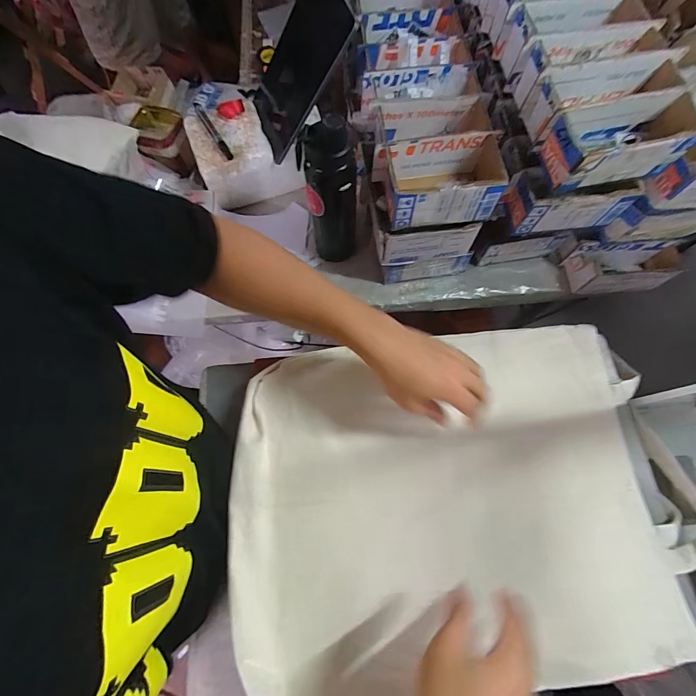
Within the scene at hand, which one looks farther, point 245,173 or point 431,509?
point 245,173

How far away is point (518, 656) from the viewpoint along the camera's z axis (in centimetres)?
28.6

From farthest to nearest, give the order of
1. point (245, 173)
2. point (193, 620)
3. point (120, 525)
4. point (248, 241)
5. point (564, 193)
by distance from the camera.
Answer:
point (245, 173) → point (564, 193) → point (193, 620) → point (248, 241) → point (120, 525)

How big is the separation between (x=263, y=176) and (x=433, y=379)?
54.7 centimetres

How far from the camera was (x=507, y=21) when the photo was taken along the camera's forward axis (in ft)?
1.602

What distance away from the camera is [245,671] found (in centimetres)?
34.8

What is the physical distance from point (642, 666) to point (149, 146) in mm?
1070

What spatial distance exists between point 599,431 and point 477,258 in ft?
1.211

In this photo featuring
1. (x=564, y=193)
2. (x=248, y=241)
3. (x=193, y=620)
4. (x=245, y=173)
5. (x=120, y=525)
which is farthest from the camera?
(x=245, y=173)

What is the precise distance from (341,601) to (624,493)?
36.1cm

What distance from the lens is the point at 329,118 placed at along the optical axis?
44.9 centimetres

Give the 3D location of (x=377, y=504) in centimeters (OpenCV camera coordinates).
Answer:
(3.6, 19.2, 43.7)

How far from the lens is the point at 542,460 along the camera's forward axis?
0.445 meters

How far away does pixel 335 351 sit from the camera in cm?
49.5

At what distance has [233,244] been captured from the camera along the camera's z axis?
0.352 meters

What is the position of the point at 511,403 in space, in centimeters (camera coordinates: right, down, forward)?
(21.8, 7.4, 47.0)

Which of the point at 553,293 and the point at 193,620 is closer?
the point at 193,620

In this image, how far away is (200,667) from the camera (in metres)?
0.404

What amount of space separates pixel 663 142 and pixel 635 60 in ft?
0.386

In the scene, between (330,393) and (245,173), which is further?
(245,173)

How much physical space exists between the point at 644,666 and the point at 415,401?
373 mm

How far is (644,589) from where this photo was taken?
0.393 m

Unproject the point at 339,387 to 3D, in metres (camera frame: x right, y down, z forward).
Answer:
(-0.012, 0.053, 0.479)
